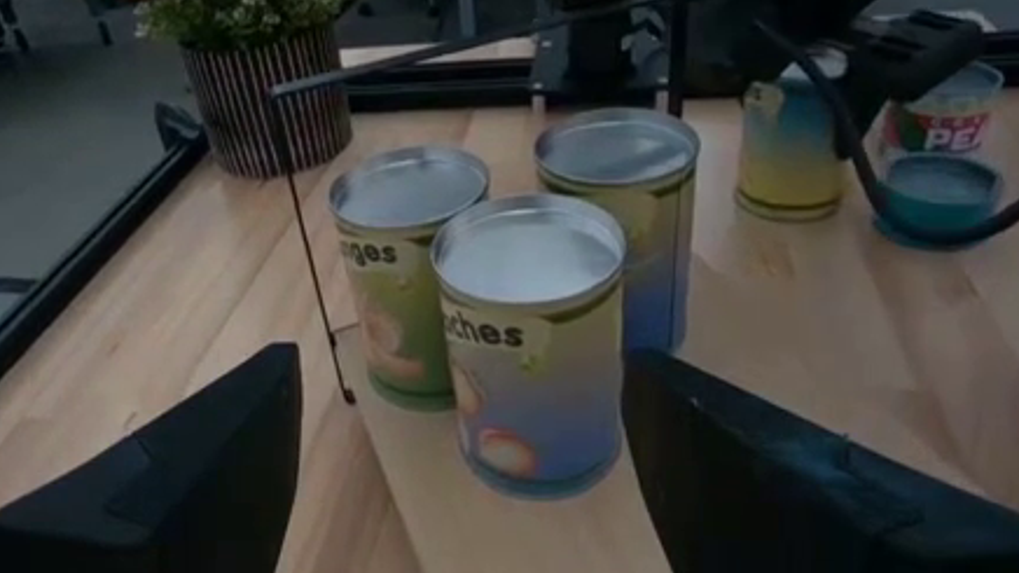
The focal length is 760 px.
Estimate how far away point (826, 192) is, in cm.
47.8
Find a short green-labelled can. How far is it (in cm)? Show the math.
Pixel: (417, 183)
Edges: (409, 148), (409, 408)
Apparent size = 408 - 148 = 260 px
Real size ≈ 11.5 cm
Distance from the camera = focal length * real size / apparent size = 760 * 11.5 / 260 = 33.6 cm
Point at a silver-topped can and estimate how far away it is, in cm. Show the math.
Pixel: (531, 251)
Edges: (529, 195), (529, 494)
Apparent size = 494 - 195 = 299 px
Real size ≈ 11.6 cm
Distance from the camera = focal length * real size / apparent size = 760 * 11.6 / 299 = 29.5 cm
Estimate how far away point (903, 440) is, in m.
0.295
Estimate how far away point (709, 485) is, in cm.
8.4
